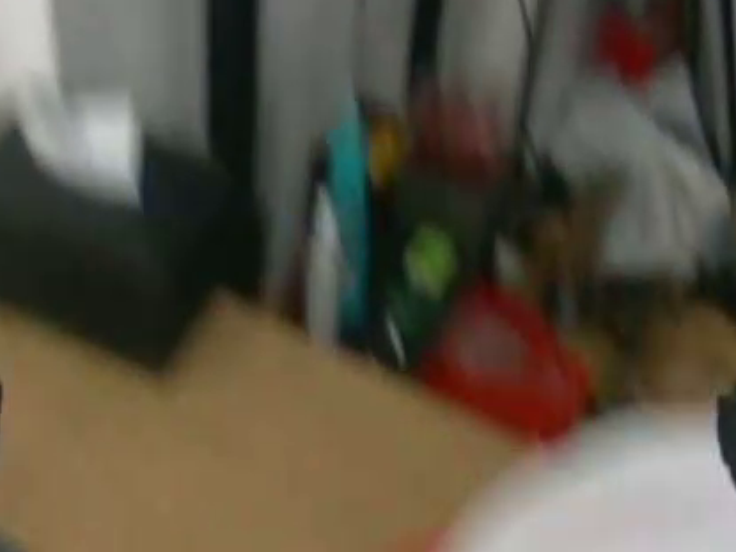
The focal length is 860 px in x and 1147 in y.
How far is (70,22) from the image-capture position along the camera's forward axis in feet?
2.442

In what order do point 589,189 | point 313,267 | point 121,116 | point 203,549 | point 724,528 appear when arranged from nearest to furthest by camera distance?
point 724,528
point 203,549
point 121,116
point 313,267
point 589,189

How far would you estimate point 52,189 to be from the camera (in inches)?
25.95

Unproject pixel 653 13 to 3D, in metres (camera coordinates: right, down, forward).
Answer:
(0.867, -0.596, 2.817)

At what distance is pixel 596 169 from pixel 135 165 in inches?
55.07

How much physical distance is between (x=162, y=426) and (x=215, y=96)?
0.288m

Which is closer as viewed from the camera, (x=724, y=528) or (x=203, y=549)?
(x=724, y=528)

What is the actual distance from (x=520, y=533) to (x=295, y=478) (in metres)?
0.420

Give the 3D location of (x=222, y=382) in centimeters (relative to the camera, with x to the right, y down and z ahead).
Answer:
(-11.7, 6.4, 68.2)

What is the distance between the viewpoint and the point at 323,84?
1168 mm

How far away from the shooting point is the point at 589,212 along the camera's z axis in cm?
183.7

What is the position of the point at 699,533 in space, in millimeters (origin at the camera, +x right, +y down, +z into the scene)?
(87, 51, 233)

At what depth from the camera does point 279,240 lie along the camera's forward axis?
3.833 feet

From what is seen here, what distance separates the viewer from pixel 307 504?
60.9cm

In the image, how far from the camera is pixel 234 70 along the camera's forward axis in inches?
32.31

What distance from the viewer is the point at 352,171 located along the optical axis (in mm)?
983

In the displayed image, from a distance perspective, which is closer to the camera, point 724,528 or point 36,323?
point 724,528

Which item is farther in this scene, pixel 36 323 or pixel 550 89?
pixel 550 89

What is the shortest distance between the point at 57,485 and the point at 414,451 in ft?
0.870

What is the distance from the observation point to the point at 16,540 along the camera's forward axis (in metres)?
0.552

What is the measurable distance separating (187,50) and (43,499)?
0.412m

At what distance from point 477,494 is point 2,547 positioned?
1.102 ft

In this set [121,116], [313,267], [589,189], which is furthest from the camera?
[589,189]
